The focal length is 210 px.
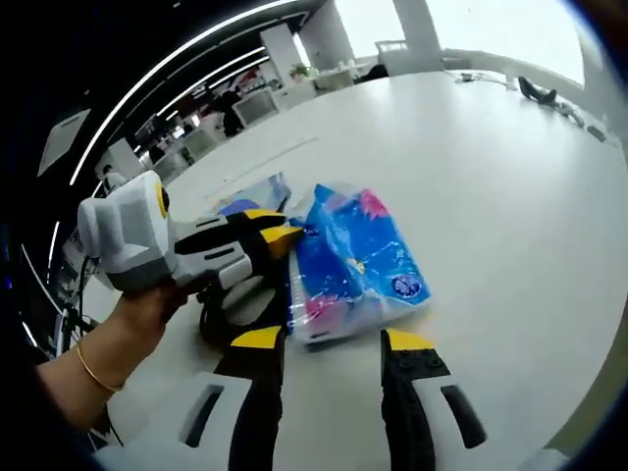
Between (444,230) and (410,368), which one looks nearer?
(410,368)

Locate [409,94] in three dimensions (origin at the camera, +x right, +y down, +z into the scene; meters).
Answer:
(0.252, -0.443, 0.488)

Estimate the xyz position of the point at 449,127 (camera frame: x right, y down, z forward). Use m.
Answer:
(0.224, -0.204, 0.291)

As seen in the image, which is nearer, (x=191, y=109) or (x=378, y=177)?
(x=378, y=177)

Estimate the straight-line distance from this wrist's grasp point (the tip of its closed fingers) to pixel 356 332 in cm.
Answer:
1.0

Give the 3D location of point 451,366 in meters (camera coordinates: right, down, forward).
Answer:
(0.082, 0.084, 0.099)

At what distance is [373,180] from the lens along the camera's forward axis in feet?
0.81

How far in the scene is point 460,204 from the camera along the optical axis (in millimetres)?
179

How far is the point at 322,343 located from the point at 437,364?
0.309 feet

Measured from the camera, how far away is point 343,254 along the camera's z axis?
15.2 cm

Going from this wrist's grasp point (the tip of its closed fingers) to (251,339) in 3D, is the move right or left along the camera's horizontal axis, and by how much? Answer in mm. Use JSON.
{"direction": "left", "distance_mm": 50}

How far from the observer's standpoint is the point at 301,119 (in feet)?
1.92

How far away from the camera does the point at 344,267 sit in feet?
0.45

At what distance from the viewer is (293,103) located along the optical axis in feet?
8.00

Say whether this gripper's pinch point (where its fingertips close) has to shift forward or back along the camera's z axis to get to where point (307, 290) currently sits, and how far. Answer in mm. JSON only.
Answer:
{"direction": "forward", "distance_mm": 20}

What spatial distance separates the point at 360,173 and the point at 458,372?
0.25 m

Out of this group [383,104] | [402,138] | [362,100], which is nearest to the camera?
[402,138]

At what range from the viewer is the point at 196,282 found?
132 millimetres

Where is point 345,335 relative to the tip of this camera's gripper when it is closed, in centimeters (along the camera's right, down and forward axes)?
(0.1, 0.8, -0.1)

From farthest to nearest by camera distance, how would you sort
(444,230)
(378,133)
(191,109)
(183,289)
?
(191,109) → (378,133) → (444,230) → (183,289)

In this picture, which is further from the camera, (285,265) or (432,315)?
(285,265)

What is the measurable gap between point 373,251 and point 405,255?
0.03 m

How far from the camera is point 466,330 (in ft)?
0.36

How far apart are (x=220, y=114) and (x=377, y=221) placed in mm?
2617

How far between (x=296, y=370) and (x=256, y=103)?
91.96 inches

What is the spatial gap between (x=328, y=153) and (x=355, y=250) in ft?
0.76

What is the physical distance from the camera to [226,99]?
1758 millimetres
